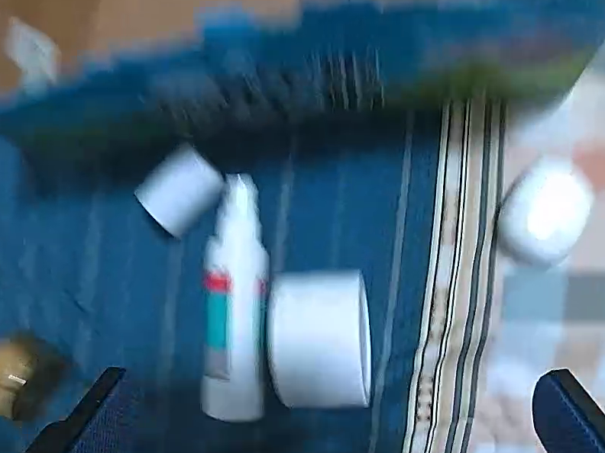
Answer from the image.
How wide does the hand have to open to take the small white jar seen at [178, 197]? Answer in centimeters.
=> 4.3
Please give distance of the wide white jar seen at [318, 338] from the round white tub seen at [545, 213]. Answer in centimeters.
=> 12.7
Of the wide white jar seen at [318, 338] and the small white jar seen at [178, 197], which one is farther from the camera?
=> small white jar
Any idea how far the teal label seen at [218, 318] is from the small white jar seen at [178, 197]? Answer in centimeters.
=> 6.7
